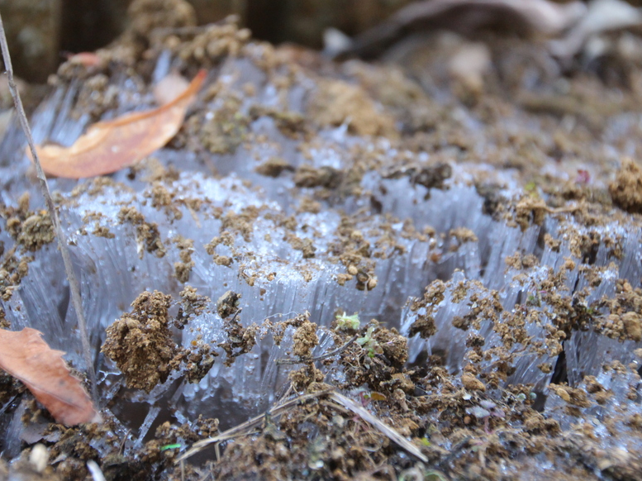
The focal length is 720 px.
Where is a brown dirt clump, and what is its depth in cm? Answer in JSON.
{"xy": [144, 342], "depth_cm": 15.3}
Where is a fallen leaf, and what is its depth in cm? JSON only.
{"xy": [468, 16], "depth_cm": 32.4}
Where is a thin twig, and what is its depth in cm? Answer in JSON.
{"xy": [315, 358], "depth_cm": 15.5}
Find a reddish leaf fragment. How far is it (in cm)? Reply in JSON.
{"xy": [22, 359], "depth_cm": 15.5}
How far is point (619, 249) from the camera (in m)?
0.173
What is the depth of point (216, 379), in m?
0.163
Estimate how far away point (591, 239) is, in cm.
17.5
